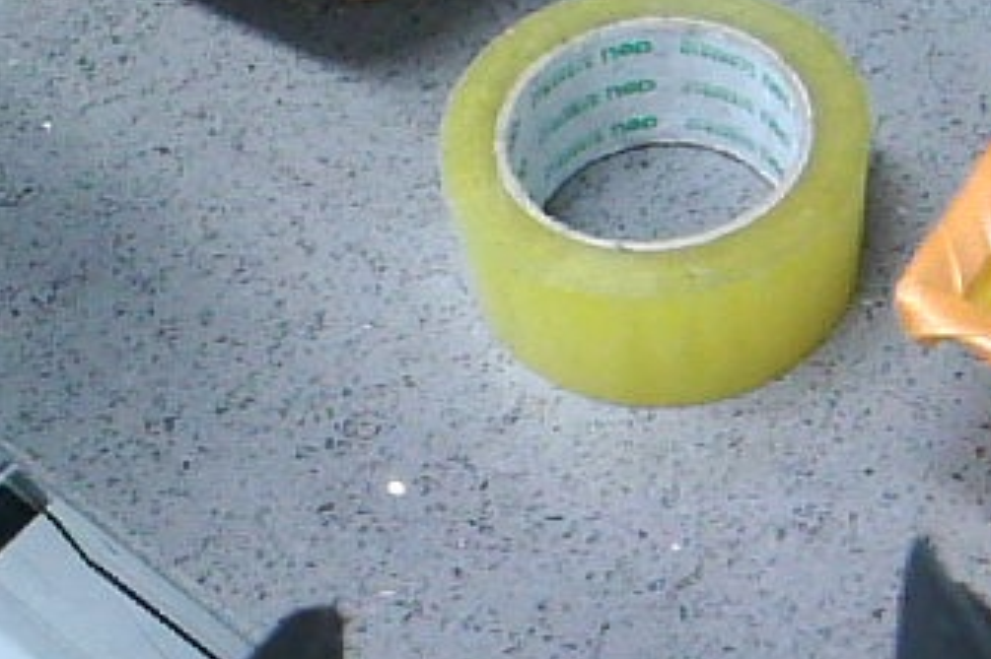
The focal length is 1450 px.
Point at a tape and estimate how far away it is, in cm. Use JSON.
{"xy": [613, 72], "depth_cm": 40.8}
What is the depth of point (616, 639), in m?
0.341
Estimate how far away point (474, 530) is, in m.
0.362
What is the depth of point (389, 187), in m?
0.432
